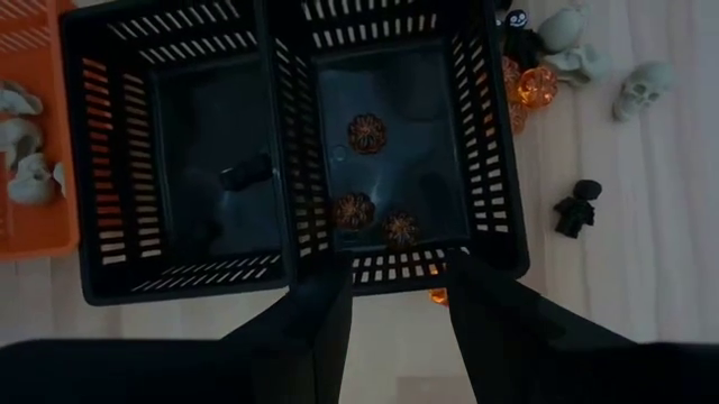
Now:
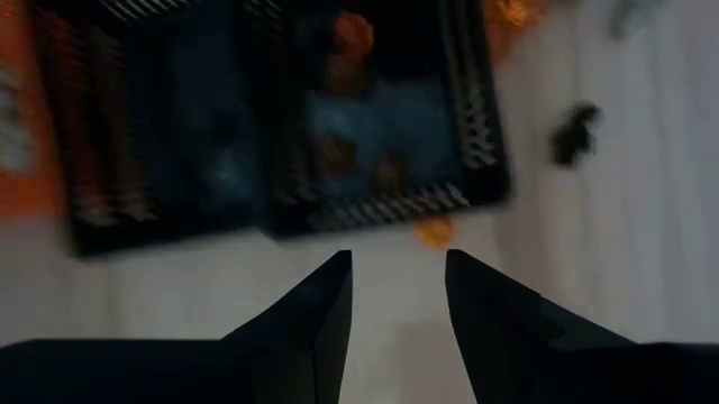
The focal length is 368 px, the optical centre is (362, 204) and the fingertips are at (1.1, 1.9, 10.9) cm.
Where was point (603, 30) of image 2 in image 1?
[605, 114]
